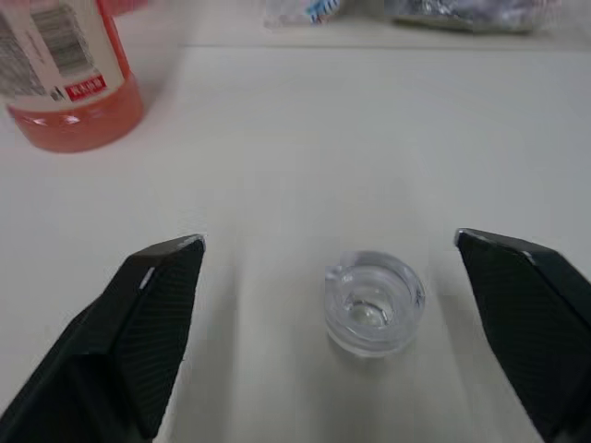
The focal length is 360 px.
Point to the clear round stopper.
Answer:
(375, 304)

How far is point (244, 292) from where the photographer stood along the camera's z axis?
12.7 cm

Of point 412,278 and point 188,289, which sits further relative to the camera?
point 412,278

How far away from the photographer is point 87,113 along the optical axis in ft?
0.549

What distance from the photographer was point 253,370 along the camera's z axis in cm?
11.0

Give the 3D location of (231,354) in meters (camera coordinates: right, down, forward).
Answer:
(-0.020, 0.043, 0.113)

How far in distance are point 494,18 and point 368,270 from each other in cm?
23.5

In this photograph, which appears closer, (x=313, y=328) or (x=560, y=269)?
(x=560, y=269)

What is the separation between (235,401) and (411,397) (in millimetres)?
51

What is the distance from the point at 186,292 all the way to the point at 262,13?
288 millimetres

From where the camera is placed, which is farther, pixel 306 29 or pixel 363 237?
pixel 306 29

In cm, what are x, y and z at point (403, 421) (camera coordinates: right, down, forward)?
(3.0, 5.7, 10.0)

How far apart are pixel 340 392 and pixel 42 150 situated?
0.593ft

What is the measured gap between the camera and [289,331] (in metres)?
0.118

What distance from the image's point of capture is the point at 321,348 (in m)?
0.114

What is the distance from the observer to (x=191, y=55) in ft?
0.823

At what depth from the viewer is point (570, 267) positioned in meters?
0.069

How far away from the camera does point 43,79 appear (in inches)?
5.95
